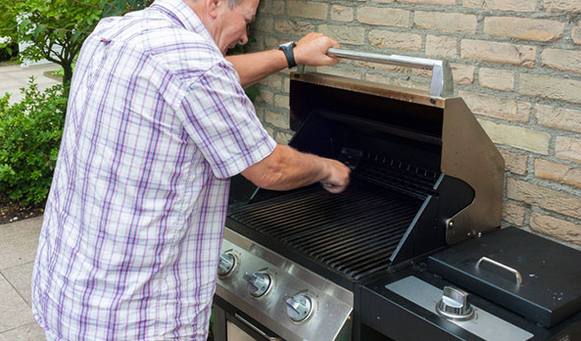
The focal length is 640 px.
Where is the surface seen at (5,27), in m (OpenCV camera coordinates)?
(-2.12, -1.06, 4.84)

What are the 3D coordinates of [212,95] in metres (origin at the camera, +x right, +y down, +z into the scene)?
(-0.19, -0.18, 1.56)

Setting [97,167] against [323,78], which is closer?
[97,167]

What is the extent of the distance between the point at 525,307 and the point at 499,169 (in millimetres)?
625

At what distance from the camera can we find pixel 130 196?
1.65 meters

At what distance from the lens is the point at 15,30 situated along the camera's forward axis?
16.0 feet

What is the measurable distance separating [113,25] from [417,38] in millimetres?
1123

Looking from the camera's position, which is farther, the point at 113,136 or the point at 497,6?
the point at 497,6

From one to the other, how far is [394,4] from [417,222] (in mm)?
960

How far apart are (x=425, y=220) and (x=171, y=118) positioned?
0.78m

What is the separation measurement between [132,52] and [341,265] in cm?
80

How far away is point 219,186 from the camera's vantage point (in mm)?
1790

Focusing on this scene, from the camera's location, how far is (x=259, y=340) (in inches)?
82.4

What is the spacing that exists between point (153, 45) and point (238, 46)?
5.47ft

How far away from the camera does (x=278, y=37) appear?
2986 mm

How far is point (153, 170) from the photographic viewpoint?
163 centimetres

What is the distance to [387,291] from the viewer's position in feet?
5.50

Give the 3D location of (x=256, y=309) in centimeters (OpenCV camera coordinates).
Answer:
(-10, 43, 199)

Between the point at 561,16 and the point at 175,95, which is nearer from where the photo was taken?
the point at 175,95

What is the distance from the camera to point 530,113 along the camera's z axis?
80.1 inches

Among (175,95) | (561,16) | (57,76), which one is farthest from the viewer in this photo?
(57,76)

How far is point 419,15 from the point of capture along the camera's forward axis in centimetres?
231

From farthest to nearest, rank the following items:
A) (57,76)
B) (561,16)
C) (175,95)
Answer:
1. (57,76)
2. (561,16)
3. (175,95)
